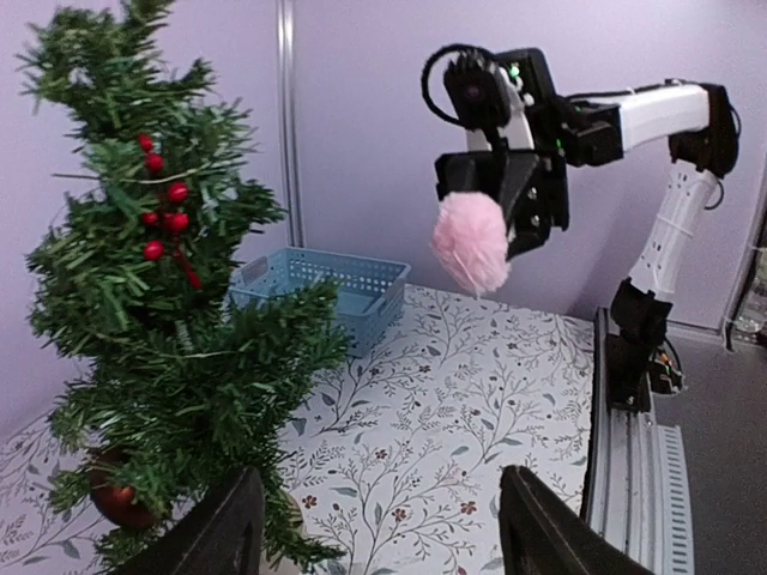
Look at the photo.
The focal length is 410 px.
Input: From the spot where the gripper fingertips meet, where is the dark red ball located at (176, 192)? I want three numbers in centimeters, along the camera axes x right, y up, z backward.
Output: (-8.7, 9.0, -6.3)
Input: If the gripper had to move its fingertip point to the tree, what x, y, z displacement in centimeters along the camera axes (x right, y up, z backward) would that be?
Output: (-10.9, -1.0, -12.2)
Input: Could you estimate how far the pink pompom is from the gripper's fingertips in each direction? Please give signed x, y, z in centimeters, where the axes are x right, y up, z backward.
Output: (4.8, 7.2, -12.0)
